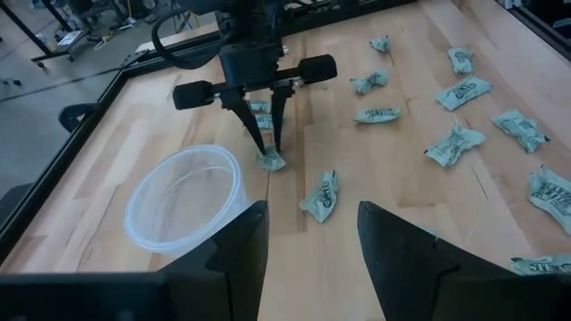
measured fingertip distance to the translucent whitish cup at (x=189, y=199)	0.281 metres.
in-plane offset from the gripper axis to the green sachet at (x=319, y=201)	Right by 0.021 metres; down by 0.081 metres.
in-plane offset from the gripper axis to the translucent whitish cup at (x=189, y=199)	Left by 0.133 metres; down by 0.108 metres.
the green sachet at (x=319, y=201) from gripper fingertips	0.185 metres.
